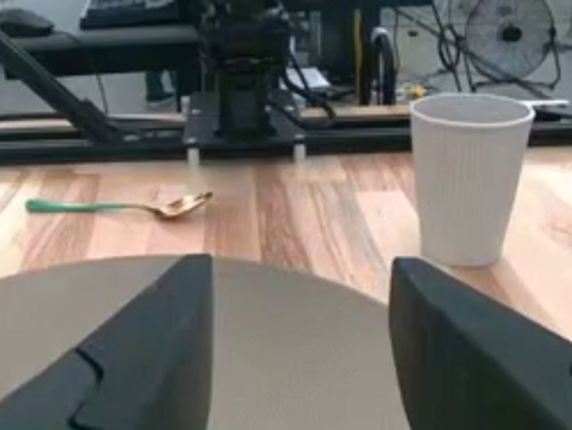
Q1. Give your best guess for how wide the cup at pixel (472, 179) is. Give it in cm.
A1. 6.7 centimetres.

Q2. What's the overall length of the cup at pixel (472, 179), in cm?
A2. 12.2 centimetres.

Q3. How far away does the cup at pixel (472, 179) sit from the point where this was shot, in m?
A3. 0.492 metres.

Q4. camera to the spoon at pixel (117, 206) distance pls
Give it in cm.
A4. 64.9 centimetres.

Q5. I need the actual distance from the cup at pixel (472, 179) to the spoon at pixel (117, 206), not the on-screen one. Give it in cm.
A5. 30.3 centimetres.

